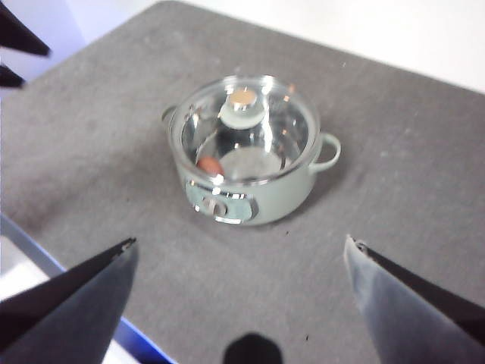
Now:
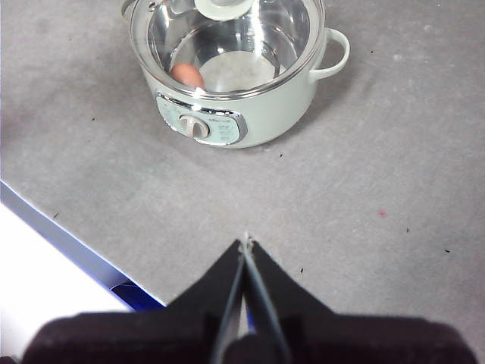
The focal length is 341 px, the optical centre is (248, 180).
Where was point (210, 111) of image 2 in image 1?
[228, 195]
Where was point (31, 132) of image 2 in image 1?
[74, 210]
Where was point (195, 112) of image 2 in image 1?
[215, 195]
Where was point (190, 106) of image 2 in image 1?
[211, 190]
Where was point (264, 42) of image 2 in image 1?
[272, 141]
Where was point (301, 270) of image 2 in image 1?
[307, 337]
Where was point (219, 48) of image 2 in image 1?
[235, 146]
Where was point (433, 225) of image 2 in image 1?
hidden
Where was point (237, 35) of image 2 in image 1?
[251, 136]
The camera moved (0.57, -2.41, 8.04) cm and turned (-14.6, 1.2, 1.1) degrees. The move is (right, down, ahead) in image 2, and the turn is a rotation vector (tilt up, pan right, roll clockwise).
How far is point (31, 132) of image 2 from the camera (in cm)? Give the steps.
In image 1: (74, 210)
Lens distortion: small
With the camera's turn undone = (74, 210) rotated by (14.6, -1.2, -1.1) degrees = (63, 126)
Disparity in x = 63 - 31 = 32 px
Pixels from centre = 63 - 248 = -185 px
Depth = (focal length * move right - pixels from centre * move ahead) / disparity = (341 * 0.57 - (-185) * 8.04) / 32 = (194.37 - (-1487.4)) / 32 = 1681.77 / 32 = 52.6 cm
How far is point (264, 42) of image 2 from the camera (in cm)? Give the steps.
In image 1: (272, 141)
Lens distortion: small
With the camera's turn undone = (272, 141) rotated by (14.6, -1.2, -1.1) degrees = (264, 48)
Disparity in y = 48 - 42 = 6 px, too small to triangulate
Estimated depth ~ 51.6 cm
